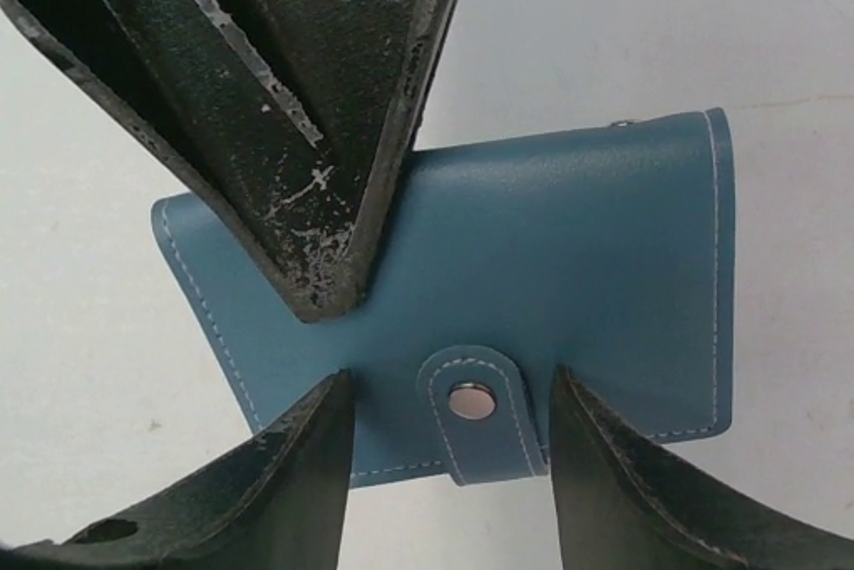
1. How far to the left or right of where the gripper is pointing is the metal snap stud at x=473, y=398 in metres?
right 0.005
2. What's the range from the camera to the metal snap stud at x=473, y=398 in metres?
0.142
